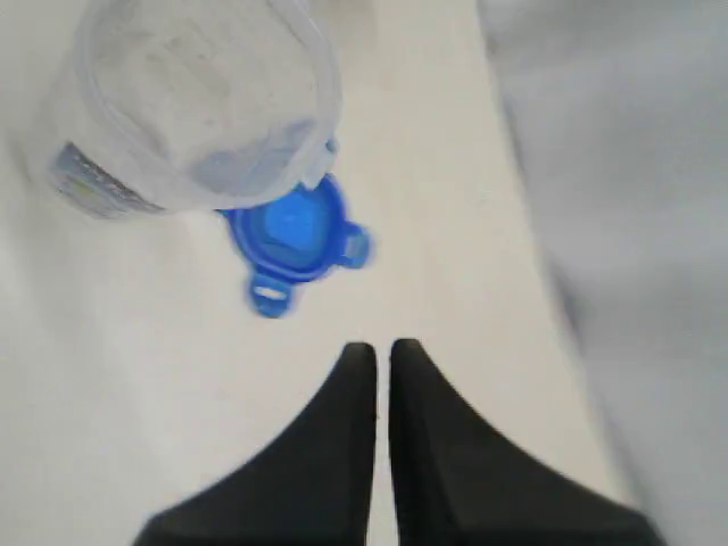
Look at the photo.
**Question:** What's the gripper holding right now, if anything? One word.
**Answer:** Nothing

**Question:** Which has more distance from the camera: pixel (108,416) or the blue lid at (294,233)? Answer in a sentence.
**Answer:** The blue lid at (294,233) is the farther one.

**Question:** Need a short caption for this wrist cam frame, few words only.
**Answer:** Clear container and blue lid on pale surface

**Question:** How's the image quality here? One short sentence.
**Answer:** The image is soft and blurry, but brightly lit.

**Question:** Pixel (482,404) — depth? Tell me briefly.
**Answer:** 465 mm or so.

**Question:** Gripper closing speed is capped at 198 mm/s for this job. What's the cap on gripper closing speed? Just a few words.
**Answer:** 198 mm/s

